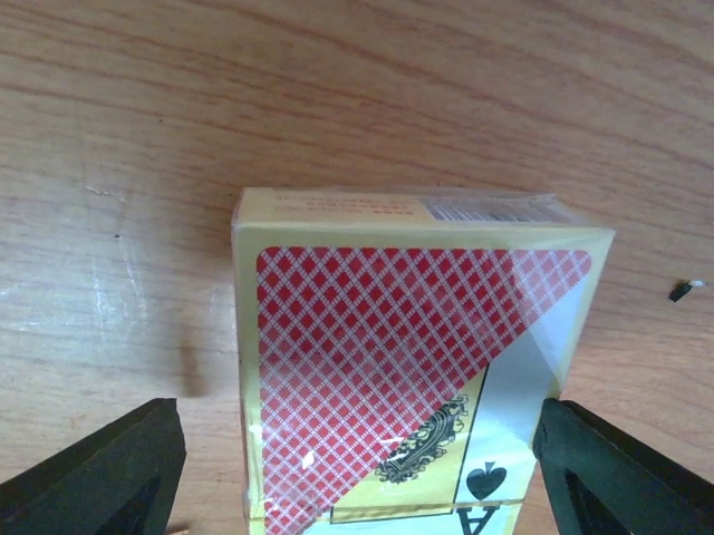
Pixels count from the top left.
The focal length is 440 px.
[INFO] point (216, 178) distance to camera: 8.2cm
[INFO] Euclidean point (216, 178)–point (295, 341): 3.4cm
[INFO] point (275, 379) z-depth: 7.6cm
